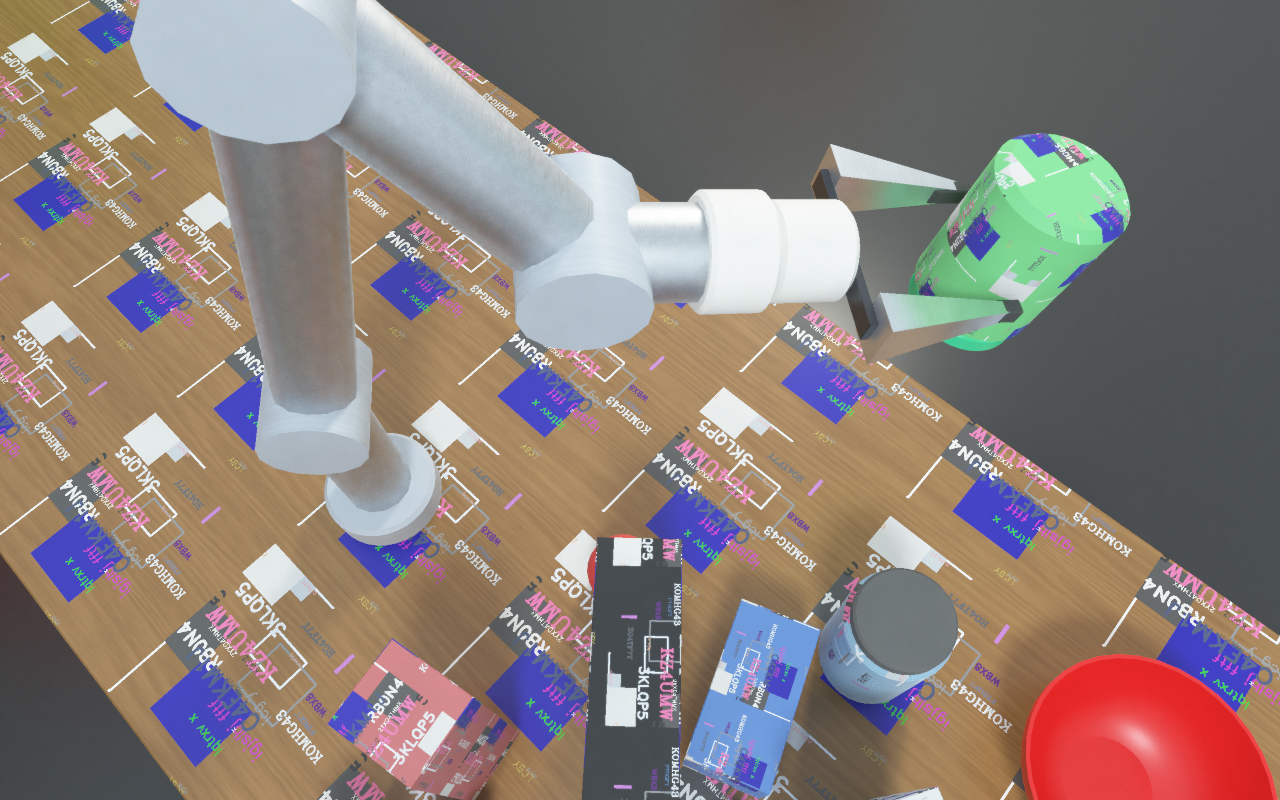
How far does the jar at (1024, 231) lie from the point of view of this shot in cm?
49.7

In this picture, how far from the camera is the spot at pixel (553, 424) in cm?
84.8

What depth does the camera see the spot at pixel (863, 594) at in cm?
62.5

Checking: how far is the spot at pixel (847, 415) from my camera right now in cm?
84.6

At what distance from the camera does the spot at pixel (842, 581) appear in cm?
77.0

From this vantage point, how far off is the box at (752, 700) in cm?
65.5

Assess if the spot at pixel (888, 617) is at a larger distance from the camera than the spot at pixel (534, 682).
nope

